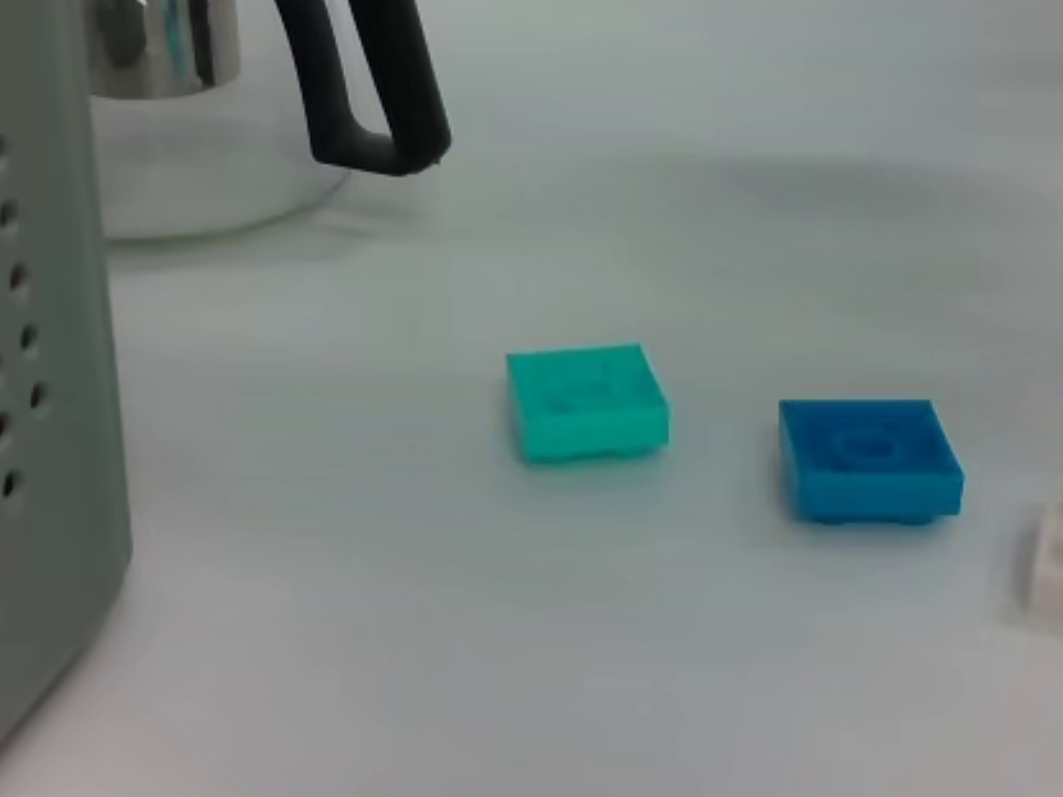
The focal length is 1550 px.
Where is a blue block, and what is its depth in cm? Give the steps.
Position in the image: (867, 462)
Edges: (785, 462), (956, 462)
Size in pixels = 956 − 785 = 171 px
Real size ≈ 3.3 cm
Distance from the camera = focal length × real size / size in pixels = 1550 × 3.3 / 171 = 29.9 cm
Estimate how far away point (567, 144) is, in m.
0.528
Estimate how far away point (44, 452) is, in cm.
24.9
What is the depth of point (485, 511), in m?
0.322
